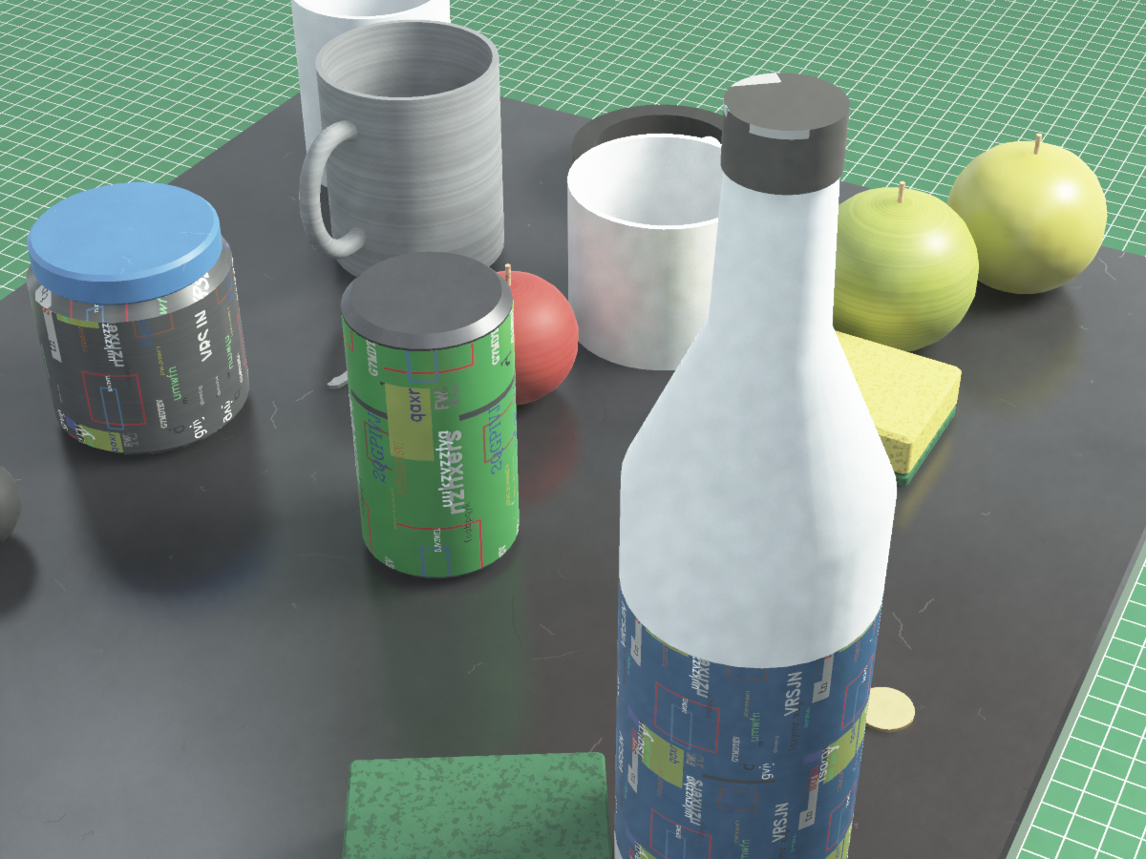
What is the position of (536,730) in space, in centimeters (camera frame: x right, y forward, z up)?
(-1.4, 67.8, -11.3)

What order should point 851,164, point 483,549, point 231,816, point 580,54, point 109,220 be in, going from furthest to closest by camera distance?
1. point 580,54
2. point 851,164
3. point 109,220
4. point 483,549
5. point 231,816

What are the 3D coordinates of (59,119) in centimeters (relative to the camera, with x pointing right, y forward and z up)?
(-79.9, 282.3, 48.2)

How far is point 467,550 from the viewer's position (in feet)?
2.408

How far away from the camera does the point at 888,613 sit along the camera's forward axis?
729 mm

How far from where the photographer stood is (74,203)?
2.627 feet

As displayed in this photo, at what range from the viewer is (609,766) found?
26.14 inches

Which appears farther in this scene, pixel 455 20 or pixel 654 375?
pixel 455 20

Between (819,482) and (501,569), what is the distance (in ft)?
0.986

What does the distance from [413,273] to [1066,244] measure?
344 millimetres

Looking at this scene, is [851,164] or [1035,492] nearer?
[1035,492]

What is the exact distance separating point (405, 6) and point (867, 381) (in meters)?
0.369

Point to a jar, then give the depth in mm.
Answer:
(137, 317), 763 mm

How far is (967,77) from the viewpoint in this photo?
2.930 metres

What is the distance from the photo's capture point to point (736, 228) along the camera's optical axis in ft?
1.450

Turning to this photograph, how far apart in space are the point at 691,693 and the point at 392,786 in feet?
0.491

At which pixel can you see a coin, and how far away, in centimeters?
(889, 710), 68.3 centimeters

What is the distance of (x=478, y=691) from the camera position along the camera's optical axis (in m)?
0.695

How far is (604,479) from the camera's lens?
0.797 metres
